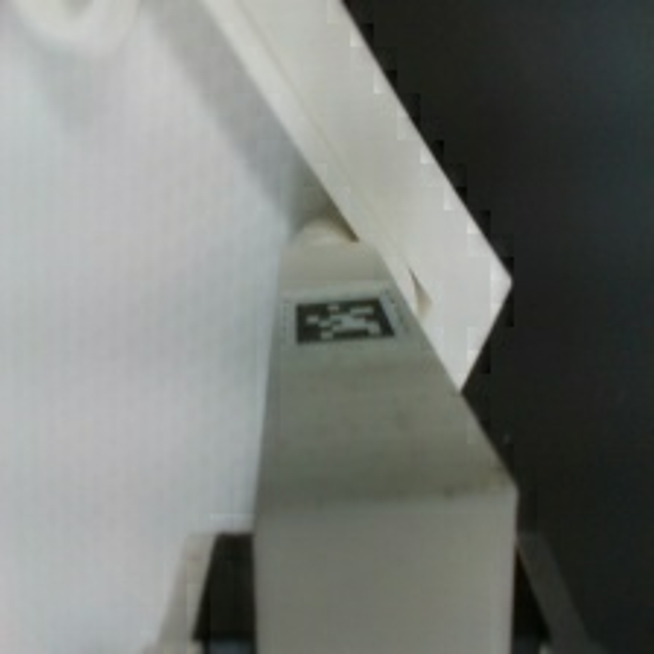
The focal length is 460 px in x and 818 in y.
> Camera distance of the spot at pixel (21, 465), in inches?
7.1
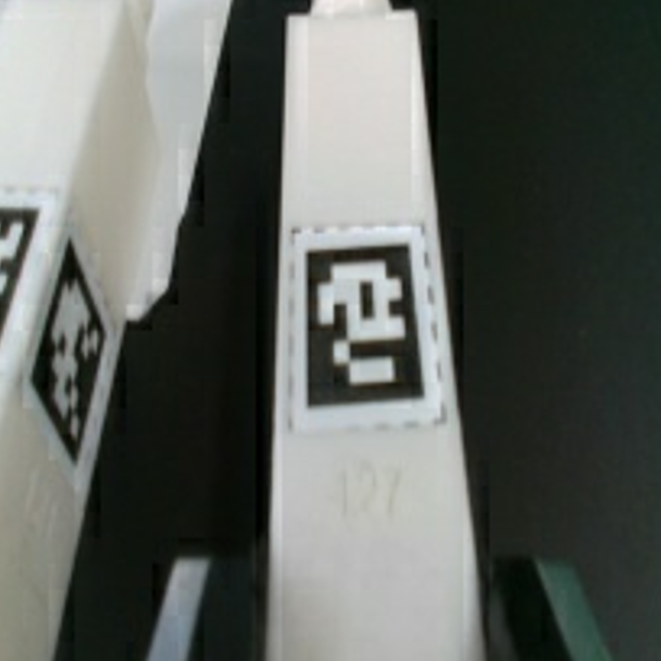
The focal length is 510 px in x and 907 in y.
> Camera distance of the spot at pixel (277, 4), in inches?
7.0
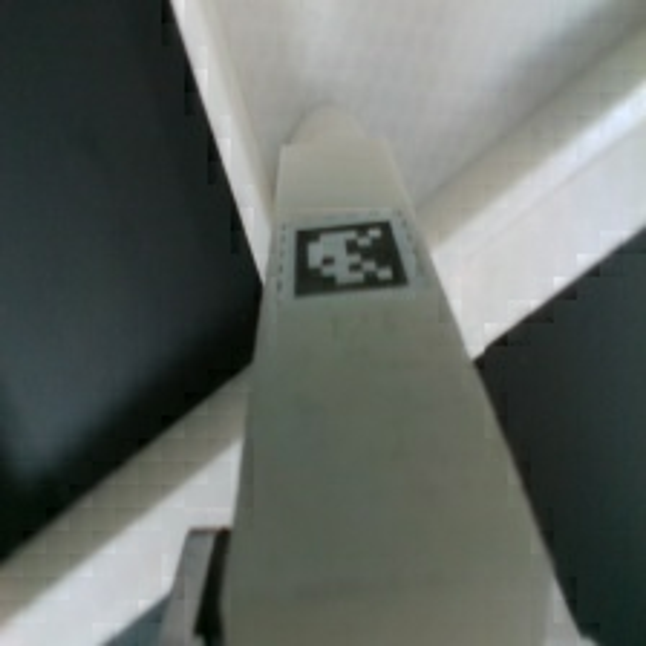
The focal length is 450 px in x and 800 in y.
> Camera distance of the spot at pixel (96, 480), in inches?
7.4
